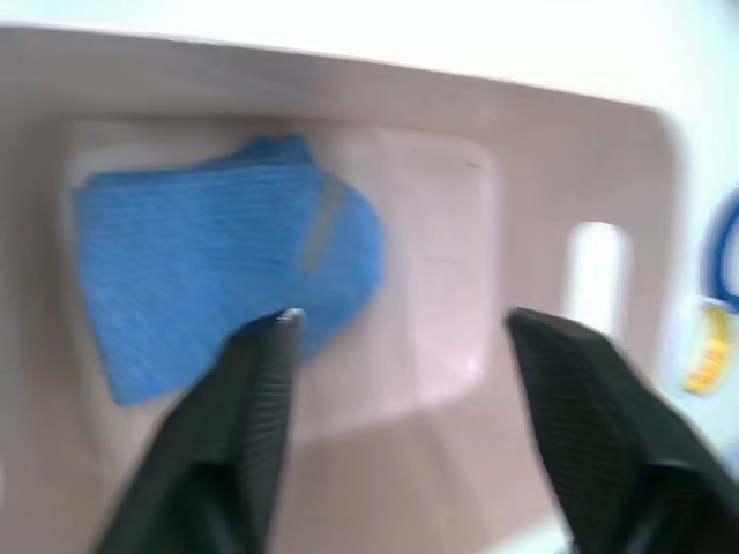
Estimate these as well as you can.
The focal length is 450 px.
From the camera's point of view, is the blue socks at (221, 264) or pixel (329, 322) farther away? Pixel (329, 322), by depth.
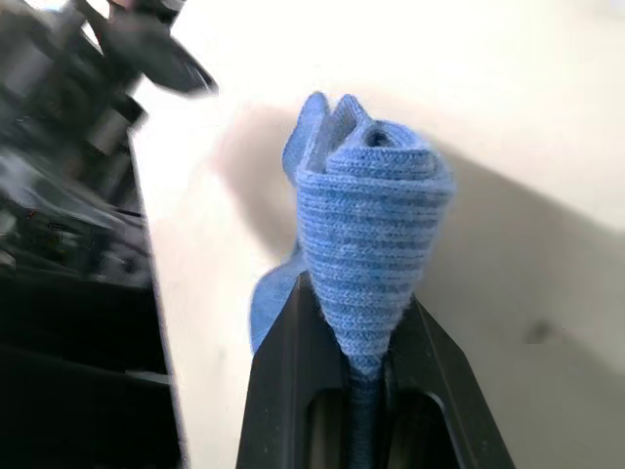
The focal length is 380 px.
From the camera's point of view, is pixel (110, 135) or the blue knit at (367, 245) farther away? Pixel (110, 135), by depth.
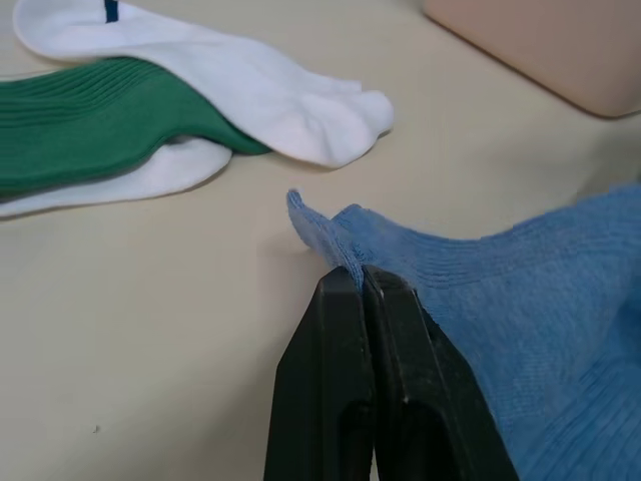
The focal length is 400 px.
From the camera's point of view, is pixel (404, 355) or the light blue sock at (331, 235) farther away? The light blue sock at (331, 235), by depth.
